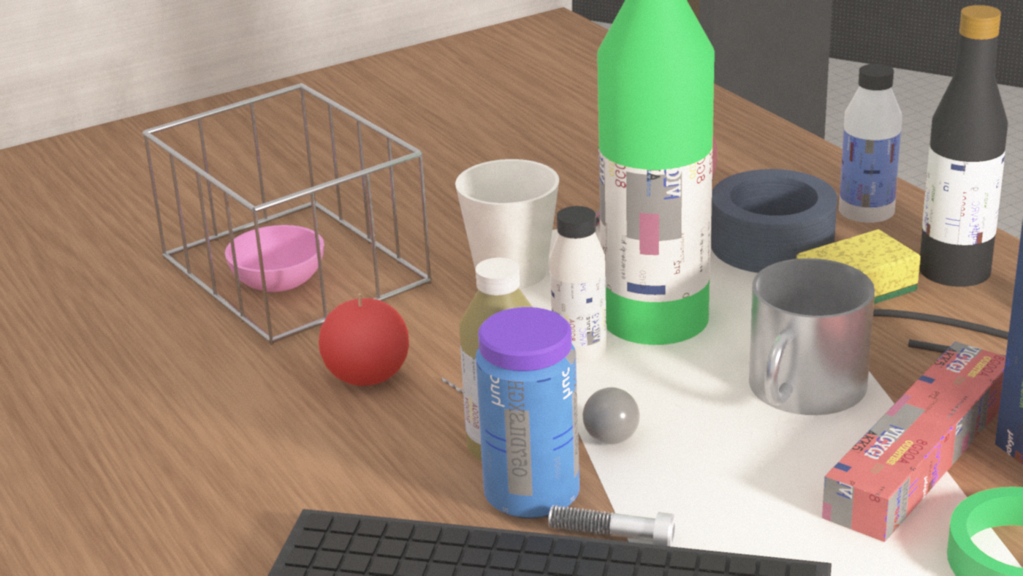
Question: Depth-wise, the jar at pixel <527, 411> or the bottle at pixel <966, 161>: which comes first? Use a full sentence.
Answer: Of the jar at pixel <527, 411> and the bottle at pixel <966, 161>, the lower depth value goes to the jar.

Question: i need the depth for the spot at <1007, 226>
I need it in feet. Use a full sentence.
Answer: The estimated depth of the spot at <1007, 226> from the camera is 10.1ft.

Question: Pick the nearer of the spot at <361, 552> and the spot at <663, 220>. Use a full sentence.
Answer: In the depth comparison of the spot at <361, 552> and the spot at <663, 220>, the closer one is the spot at <361, 552>.

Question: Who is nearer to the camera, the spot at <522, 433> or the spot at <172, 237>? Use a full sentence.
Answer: Measured from the camera, the closer of the spot at <522, 433> and the spot at <172, 237> is the spot at <522, 433>.

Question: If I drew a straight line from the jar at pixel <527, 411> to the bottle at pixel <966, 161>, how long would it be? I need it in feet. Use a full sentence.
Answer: The jar at pixel <527, 411> and the bottle at pixel <966, 161> are 1.5ft apart.

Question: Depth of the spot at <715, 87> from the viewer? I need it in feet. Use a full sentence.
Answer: The camera is separated from the spot at <715, 87> by 5.9ft.

